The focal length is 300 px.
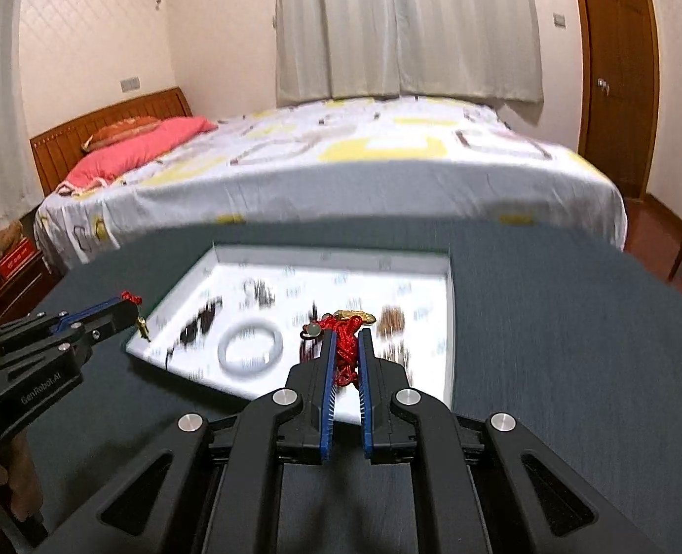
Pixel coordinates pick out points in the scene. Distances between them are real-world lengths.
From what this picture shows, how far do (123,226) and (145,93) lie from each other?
156.1cm

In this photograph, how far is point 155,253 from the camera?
52.1cm

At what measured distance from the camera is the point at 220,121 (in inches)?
70.97

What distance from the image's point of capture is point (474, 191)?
478mm

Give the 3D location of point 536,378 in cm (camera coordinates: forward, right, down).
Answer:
(22.0, 17.3, 9.3)

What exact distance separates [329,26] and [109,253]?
5.426 feet

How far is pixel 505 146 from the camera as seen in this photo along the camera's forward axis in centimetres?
55.4

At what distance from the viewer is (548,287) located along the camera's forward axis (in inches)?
12.29

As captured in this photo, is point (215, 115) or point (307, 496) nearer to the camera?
point (307, 496)

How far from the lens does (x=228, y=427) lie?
0.073m

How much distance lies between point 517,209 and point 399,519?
1.665 ft

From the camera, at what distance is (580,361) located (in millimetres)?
219

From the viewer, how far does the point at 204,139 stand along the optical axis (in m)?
1.235

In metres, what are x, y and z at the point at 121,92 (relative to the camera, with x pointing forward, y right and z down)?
(1.309, -1.440, -1.167)

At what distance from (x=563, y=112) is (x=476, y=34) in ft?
2.520

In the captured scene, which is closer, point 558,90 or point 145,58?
point 558,90

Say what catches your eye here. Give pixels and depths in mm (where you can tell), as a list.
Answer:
- pale bangle [250, 346]
- gold charm [141, 328]: 165 mm

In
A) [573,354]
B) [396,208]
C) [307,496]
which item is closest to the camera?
[307,496]
